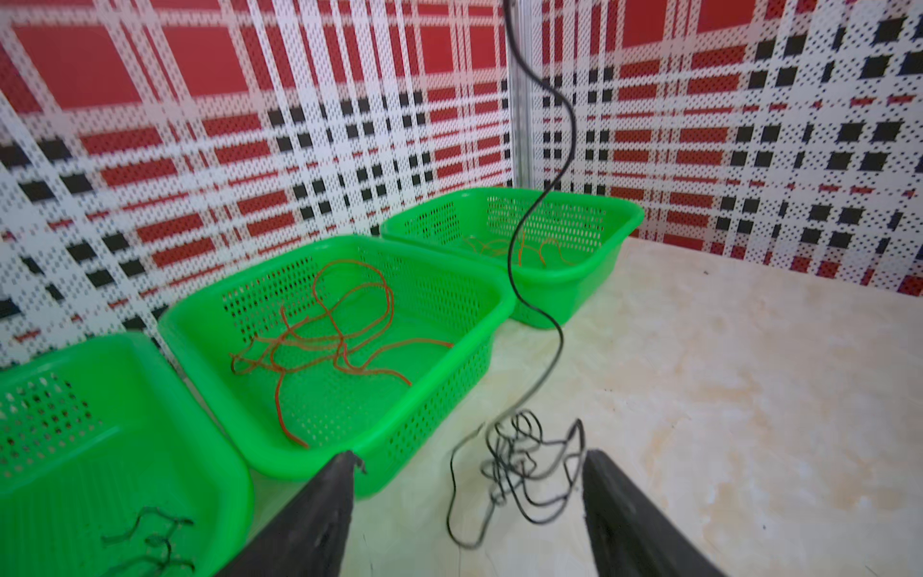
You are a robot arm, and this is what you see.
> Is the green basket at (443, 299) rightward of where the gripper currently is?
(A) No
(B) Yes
(A)
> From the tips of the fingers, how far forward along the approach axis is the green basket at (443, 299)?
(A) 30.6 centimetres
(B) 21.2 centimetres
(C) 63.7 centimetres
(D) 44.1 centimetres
(A)
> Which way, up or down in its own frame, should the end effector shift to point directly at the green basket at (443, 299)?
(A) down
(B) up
(A)
